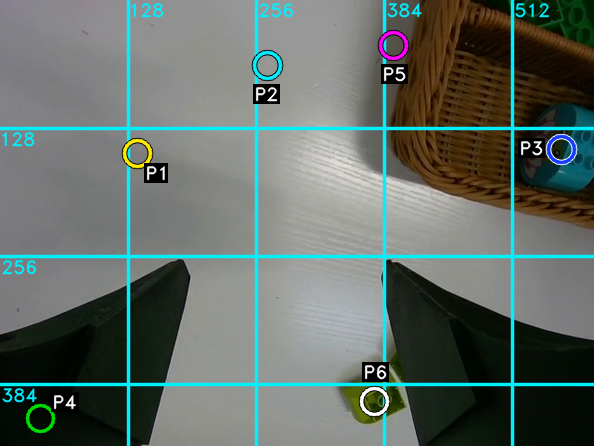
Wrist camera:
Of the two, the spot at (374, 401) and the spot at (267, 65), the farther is the spot at (374, 401).
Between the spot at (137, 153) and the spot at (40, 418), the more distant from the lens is the spot at (137, 153).
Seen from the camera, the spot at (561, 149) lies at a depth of 10.3 inches.
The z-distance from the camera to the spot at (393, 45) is 10.5 inches.
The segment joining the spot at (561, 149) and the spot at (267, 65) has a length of 8.7 inches.
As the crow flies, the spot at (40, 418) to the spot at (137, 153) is 8.6 inches.
